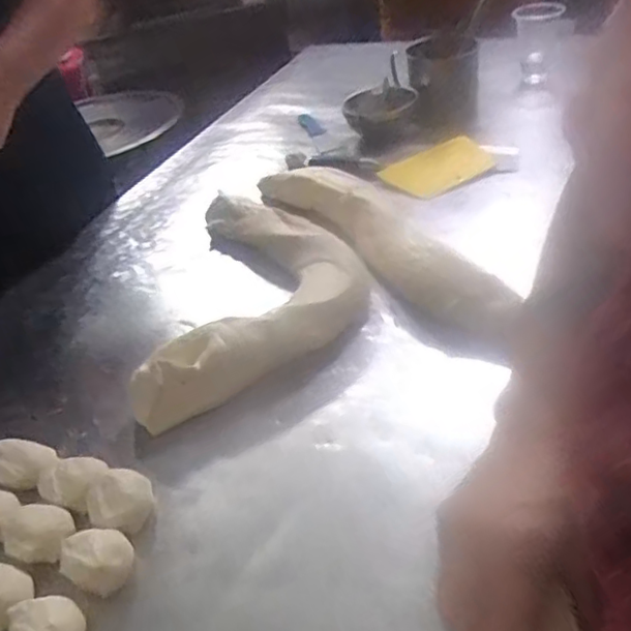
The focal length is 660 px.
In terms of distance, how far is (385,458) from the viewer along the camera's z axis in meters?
0.580

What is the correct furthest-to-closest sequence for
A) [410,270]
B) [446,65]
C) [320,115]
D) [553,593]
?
[320,115]
[446,65]
[410,270]
[553,593]

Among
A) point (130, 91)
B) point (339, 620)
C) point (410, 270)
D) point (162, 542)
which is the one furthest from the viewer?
point (130, 91)

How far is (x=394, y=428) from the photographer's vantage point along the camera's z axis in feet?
1.991

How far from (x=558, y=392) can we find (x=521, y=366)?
1.15 inches

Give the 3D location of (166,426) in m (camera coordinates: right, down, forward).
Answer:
(-0.143, 0.106, 0.634)

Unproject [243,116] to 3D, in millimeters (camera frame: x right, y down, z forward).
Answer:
(-139, -386, 1289)

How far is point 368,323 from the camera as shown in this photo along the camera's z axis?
73.0cm

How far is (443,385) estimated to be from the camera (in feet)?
2.083

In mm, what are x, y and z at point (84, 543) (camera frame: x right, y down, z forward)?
(-178, 175, 511)

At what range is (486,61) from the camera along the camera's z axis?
3.815ft

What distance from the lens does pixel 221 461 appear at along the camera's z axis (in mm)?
608

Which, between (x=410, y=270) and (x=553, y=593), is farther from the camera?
(x=410, y=270)

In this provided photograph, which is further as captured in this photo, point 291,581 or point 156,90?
point 156,90

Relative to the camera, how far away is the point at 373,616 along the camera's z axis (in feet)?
1.529

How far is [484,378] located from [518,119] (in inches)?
27.59

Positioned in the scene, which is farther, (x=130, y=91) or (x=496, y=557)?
(x=130, y=91)

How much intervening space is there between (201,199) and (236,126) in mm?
246

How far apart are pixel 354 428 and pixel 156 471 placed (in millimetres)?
183

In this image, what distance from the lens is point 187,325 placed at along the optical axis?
0.814 m

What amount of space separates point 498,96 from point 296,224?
21.78 inches

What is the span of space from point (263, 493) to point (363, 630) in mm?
151

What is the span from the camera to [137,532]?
0.540 metres
